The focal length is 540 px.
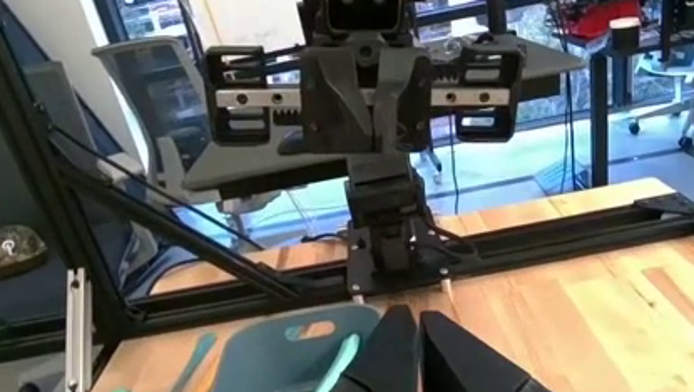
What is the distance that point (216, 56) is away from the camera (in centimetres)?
31.4

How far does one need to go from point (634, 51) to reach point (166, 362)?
215.5cm

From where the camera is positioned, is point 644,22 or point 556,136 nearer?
point 644,22

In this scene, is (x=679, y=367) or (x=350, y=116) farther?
(x=679, y=367)

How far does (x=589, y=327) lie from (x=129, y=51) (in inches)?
78.08

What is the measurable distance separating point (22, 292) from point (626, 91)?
349.0 centimetres

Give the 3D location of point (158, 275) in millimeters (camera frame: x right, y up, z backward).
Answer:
(-279, -119, -812)

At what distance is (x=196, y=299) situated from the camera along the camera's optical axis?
0.711 meters

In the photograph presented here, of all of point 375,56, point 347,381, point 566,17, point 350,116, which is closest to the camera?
point 347,381

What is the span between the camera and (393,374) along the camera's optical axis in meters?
0.073

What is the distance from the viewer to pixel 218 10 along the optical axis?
3.100m

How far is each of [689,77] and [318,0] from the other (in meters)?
3.311

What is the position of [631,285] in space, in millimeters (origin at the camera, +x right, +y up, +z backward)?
(309, -97, -563)

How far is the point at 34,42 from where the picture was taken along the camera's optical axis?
3145mm

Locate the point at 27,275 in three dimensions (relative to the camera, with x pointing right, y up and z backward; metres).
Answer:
(-1.020, -0.257, -1.767)

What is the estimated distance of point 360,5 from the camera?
322 mm

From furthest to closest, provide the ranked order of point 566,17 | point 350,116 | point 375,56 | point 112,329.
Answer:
point 566,17
point 112,329
point 375,56
point 350,116

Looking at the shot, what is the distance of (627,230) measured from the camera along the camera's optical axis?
649mm

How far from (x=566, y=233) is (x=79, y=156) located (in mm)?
590

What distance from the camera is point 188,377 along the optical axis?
58.1 centimetres

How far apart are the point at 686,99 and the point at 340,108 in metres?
3.550

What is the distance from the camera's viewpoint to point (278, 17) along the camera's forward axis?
10.365 ft

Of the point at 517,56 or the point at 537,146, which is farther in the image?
the point at 537,146
